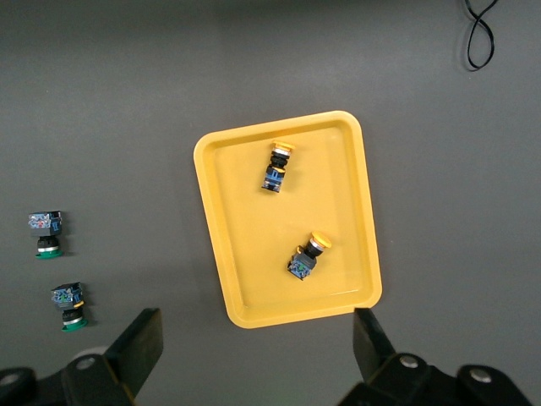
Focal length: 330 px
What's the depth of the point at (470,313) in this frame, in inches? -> The camera is 22.8 inches from the point at (470,313).
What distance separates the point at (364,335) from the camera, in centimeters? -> Looks like 12.9 centimeters.
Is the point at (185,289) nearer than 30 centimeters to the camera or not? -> no
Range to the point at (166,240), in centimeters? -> The depth is 57.0 centimeters.
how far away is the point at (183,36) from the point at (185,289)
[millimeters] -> Somewhere around 424 millimeters.
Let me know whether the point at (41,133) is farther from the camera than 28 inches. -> no
